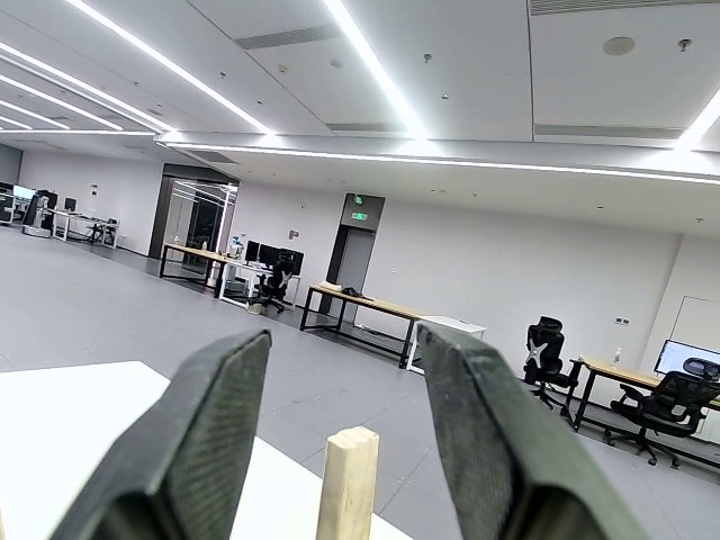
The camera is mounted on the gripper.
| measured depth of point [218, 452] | 67 mm |
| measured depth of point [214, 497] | 65 mm |
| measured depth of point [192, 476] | 59 mm |
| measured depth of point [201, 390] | 65 mm |
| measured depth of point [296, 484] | 461 mm |
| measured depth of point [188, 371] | 71 mm |
